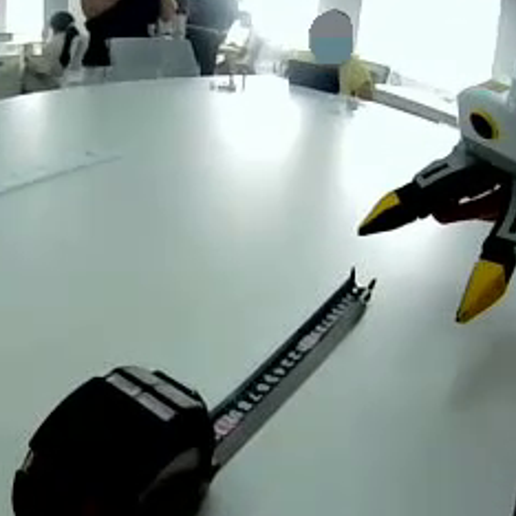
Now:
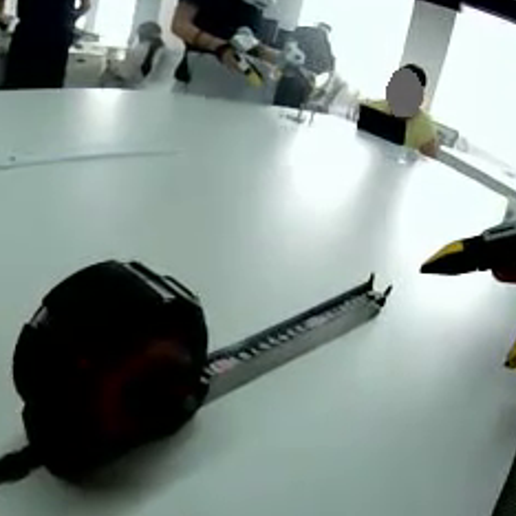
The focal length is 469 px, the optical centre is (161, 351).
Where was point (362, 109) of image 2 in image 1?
[291, 62]
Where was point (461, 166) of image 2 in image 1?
[399, 102]
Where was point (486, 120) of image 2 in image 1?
[415, 50]
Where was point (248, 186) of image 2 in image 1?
[198, 180]
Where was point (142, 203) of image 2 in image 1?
[94, 228]
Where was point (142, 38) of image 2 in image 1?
[56, 30]
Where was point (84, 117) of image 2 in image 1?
[12, 137]
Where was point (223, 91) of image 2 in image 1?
[149, 72]
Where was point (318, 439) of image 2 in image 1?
[336, 477]
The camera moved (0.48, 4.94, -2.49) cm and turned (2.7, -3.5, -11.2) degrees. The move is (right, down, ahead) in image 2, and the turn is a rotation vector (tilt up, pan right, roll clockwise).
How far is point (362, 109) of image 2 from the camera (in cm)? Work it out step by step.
In image 1: (291, 62)
Lens distortion: too large to triangulate
Estimated depth ≈ 181.1 cm
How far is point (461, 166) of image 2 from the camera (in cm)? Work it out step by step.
In image 1: (399, 102)
Lens distortion: too large to triangulate
Estimated depth ≈ 235.8 cm
